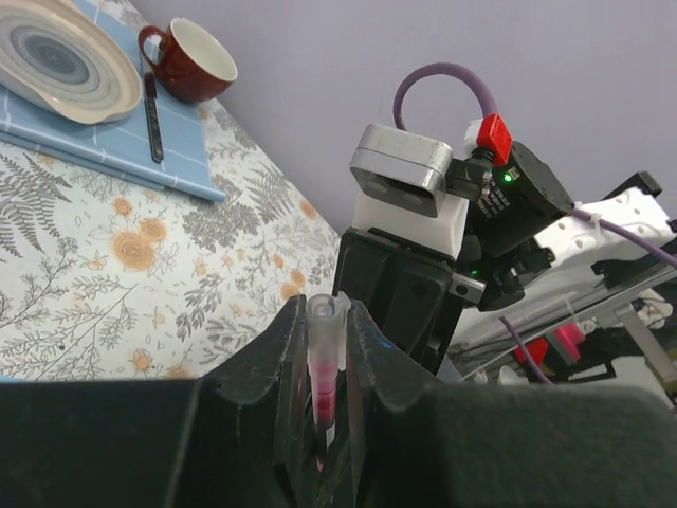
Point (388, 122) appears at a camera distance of 27.6 in.
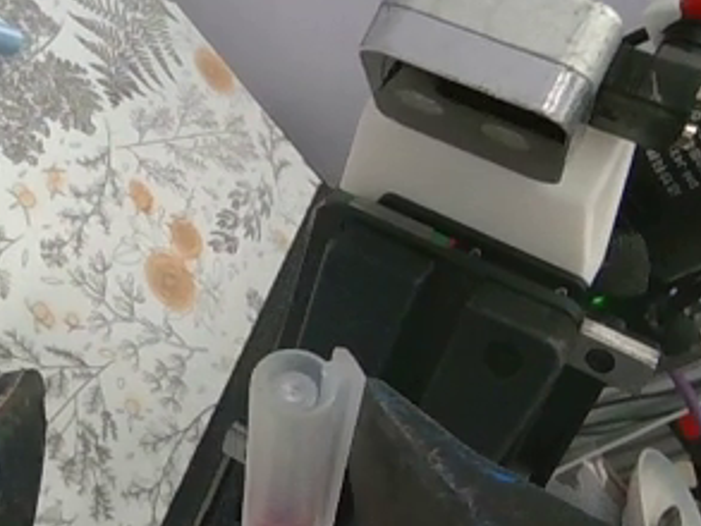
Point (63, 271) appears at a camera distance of 18.8 in.
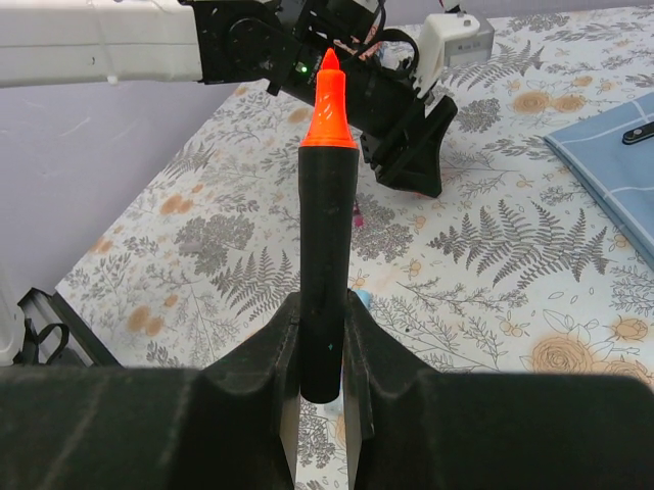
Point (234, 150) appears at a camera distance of 27.5 in.
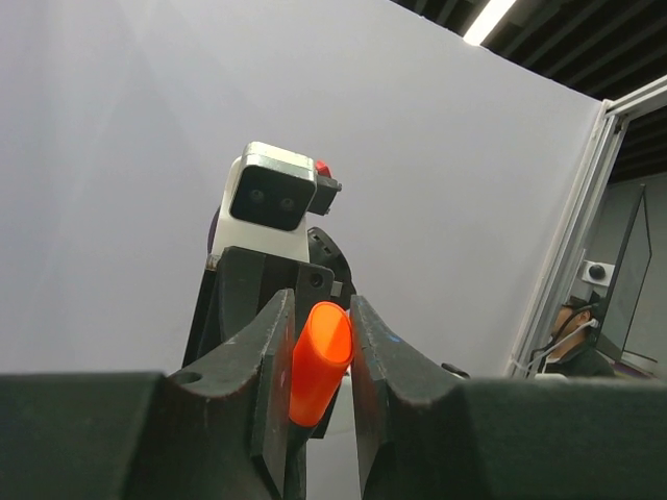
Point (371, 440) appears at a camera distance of 2.9 in.
